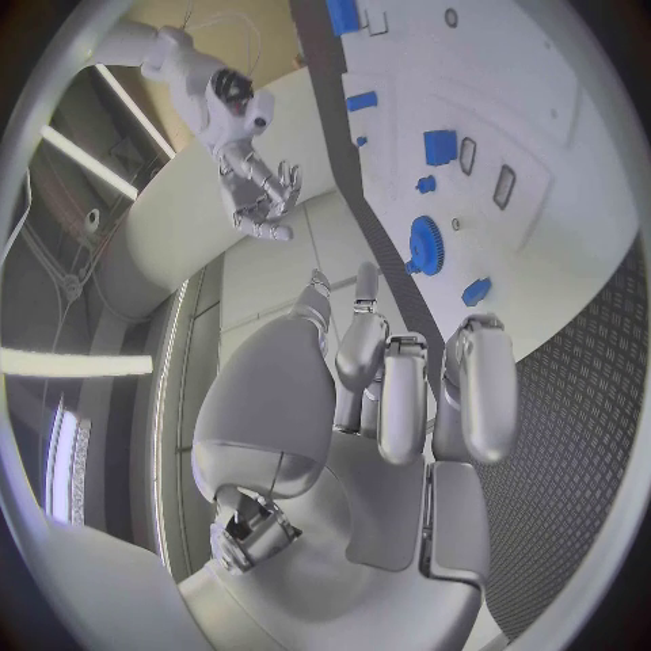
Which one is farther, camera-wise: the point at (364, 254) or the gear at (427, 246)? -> The point at (364, 254)
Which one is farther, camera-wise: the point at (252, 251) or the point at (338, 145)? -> The point at (252, 251)
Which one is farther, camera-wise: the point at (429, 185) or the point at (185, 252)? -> The point at (185, 252)
